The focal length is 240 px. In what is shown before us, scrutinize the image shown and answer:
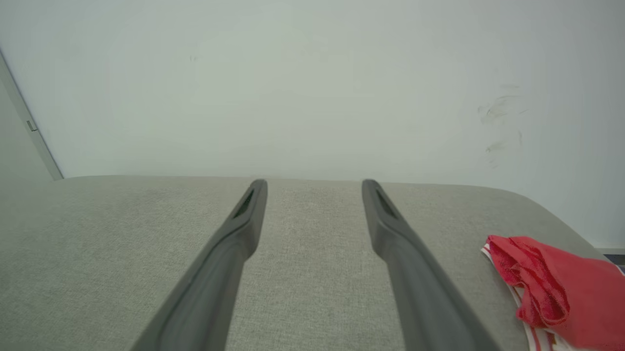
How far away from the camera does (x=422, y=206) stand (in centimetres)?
38.5

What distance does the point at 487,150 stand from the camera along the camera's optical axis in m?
0.584

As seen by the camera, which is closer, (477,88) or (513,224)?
(513,224)

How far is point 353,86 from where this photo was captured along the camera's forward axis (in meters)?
0.577

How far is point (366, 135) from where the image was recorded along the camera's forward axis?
619 millimetres

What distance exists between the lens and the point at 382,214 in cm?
8.7

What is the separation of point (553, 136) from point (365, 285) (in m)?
0.625

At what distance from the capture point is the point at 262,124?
2.146 feet

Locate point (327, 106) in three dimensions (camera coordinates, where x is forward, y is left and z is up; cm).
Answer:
(60.6, -4.3, 16.7)

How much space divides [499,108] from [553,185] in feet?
0.864

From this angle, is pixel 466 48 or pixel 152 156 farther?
pixel 152 156

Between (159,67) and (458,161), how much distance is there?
32.54 inches

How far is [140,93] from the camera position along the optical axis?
2.240 ft

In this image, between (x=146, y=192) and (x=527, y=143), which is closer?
(x=146, y=192)

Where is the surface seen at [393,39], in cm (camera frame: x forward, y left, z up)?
(52.3, -18.1, 29.2)

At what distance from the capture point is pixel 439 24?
497 millimetres

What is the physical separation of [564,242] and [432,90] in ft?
1.248
